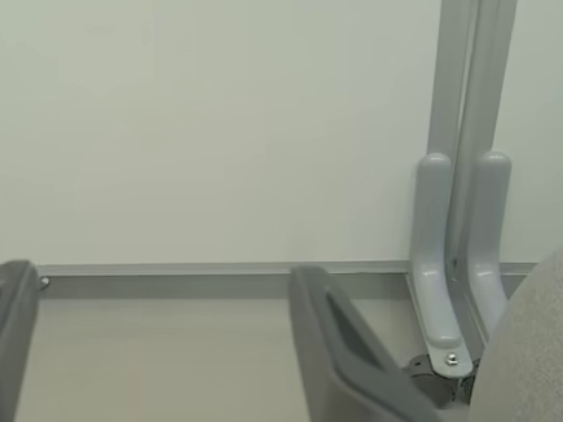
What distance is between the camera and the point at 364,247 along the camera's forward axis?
90.0cm

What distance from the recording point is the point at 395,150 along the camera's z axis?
83.2cm

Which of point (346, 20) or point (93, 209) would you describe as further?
point (93, 209)

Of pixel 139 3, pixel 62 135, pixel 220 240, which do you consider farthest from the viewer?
pixel 220 240

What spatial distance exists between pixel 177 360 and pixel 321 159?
0.326 metres

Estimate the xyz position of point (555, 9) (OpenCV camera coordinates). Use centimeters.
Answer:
(28.3, -21.3, 74.9)

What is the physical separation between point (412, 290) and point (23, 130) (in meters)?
0.552

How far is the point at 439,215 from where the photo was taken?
2.817ft

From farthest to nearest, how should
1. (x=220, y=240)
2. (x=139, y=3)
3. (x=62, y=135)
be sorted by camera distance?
(x=220, y=240), (x=62, y=135), (x=139, y=3)

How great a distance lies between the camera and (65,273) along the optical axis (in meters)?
0.917

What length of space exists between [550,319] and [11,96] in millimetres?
648

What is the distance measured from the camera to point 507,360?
1.625 ft

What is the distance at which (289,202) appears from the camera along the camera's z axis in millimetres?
863

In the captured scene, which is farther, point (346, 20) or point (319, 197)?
point (319, 197)

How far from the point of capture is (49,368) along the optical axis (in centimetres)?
82.6

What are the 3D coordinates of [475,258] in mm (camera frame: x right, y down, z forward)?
(238, 61, 873)

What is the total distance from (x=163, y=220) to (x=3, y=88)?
0.918 feet

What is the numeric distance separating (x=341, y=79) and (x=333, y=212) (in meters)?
0.180

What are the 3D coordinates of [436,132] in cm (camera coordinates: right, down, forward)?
(18.0, -9.3, 82.0)

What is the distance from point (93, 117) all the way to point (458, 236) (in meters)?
0.491

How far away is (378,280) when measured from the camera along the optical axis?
0.963m

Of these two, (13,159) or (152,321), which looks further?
(152,321)

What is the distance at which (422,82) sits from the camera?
0.790 meters
